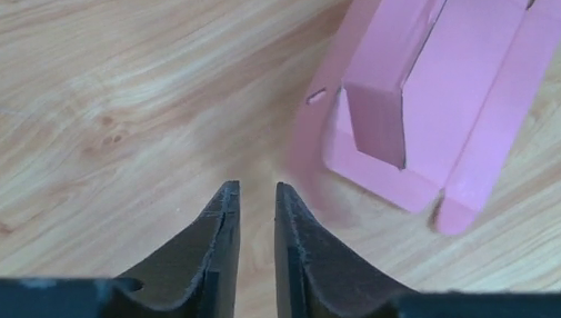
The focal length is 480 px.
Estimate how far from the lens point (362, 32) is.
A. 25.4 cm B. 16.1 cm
B.
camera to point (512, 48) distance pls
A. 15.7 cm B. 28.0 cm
B.
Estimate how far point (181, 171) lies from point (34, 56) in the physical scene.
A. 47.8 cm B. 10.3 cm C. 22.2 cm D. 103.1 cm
B.
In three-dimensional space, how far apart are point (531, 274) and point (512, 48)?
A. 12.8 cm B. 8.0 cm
A.
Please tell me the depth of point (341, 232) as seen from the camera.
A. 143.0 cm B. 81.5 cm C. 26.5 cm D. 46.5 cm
C.
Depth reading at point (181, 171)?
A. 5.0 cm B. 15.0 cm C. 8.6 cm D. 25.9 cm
D.
